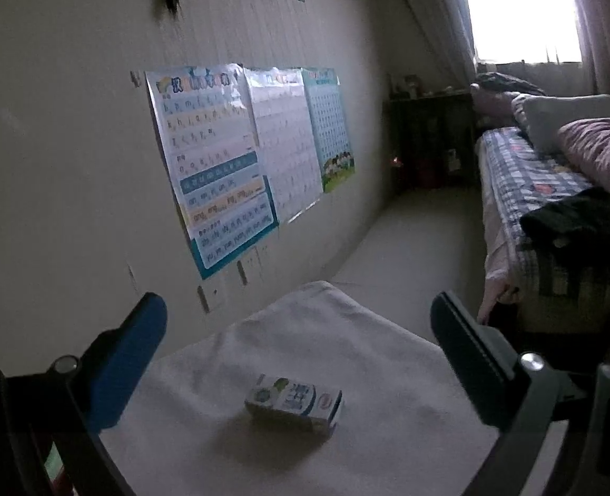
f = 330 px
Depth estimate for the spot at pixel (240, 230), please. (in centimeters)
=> 100.5 centimetres
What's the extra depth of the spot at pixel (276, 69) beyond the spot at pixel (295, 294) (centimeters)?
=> 46.2 centimetres
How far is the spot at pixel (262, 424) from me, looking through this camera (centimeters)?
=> 36.7 centimetres
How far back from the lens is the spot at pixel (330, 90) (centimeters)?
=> 148.2 centimetres
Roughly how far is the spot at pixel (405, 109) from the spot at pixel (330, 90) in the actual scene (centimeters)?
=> 111.0 centimetres
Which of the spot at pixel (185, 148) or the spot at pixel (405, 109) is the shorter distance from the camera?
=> the spot at pixel (185, 148)
